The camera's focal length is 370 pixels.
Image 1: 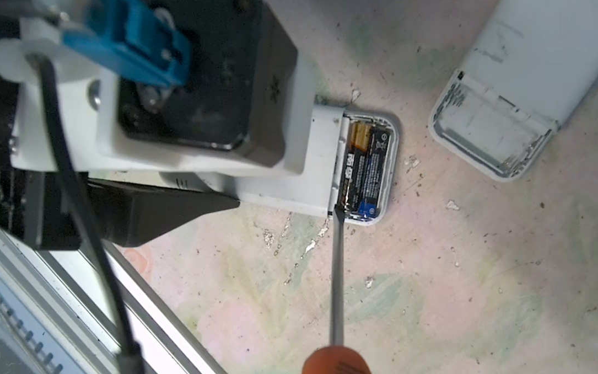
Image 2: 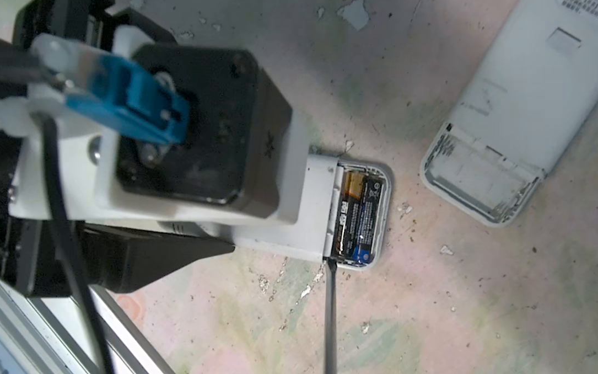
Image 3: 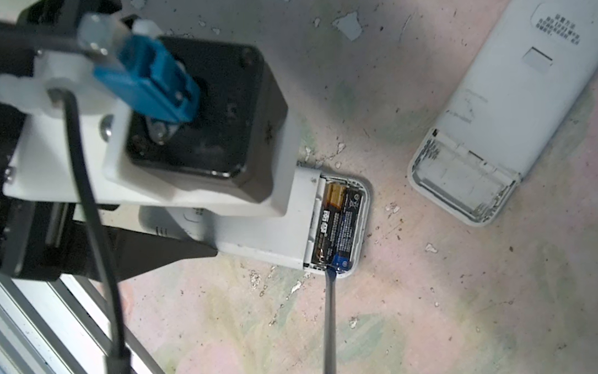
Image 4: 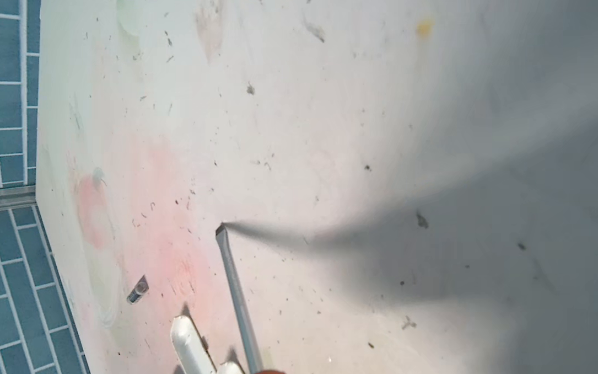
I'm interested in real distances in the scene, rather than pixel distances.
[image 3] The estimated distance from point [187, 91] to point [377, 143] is 5.9 inches.
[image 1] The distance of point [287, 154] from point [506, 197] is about 5.7 inches.
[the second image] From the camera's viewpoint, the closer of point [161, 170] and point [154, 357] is point [161, 170].
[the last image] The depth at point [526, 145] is 3.2 inches.
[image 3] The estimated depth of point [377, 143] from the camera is 8.8 inches.
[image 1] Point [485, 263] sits 7.8 inches from the camera.
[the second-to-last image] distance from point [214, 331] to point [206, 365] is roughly 0.9 inches
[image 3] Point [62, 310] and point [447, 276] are 10.2 inches apart.
